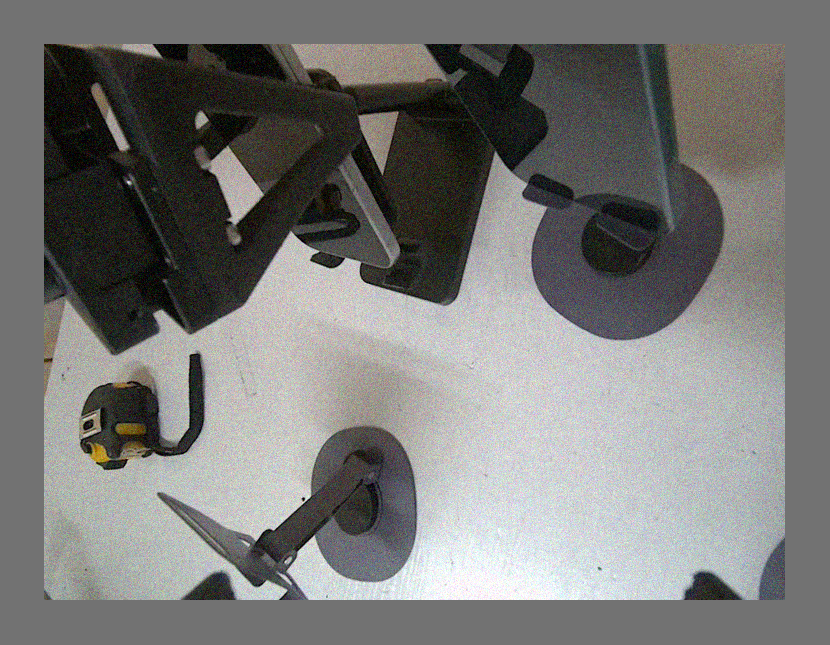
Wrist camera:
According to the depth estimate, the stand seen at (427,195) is 27.9 centimetres from the camera.
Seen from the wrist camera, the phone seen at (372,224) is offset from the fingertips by 3.5 centimetres left.
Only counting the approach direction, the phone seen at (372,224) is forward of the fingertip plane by 13.7 centimetres.
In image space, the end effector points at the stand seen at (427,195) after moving up.
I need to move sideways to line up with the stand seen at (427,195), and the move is 1.6 centimetres left.
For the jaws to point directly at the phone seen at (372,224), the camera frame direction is up.
